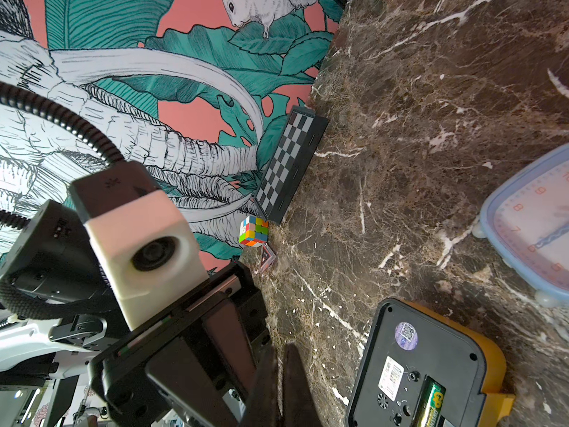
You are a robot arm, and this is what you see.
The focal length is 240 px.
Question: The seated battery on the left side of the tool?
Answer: No

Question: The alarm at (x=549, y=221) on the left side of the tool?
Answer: No

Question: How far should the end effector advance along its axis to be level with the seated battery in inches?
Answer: 2.7 inches

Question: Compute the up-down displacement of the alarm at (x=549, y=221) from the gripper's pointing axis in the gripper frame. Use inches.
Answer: 0.4 inches up

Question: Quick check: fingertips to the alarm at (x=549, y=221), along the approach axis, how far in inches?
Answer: 3.5 inches

